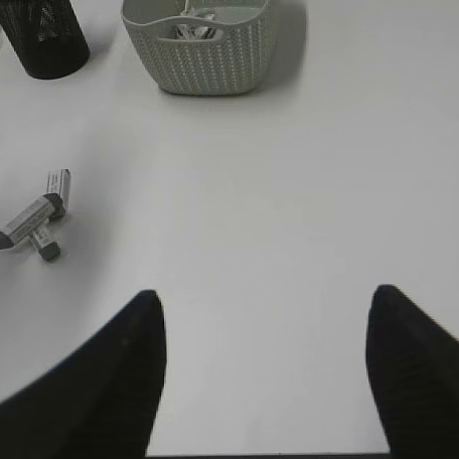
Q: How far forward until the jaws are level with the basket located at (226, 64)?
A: 16.2 in
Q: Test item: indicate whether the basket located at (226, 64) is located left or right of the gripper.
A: left
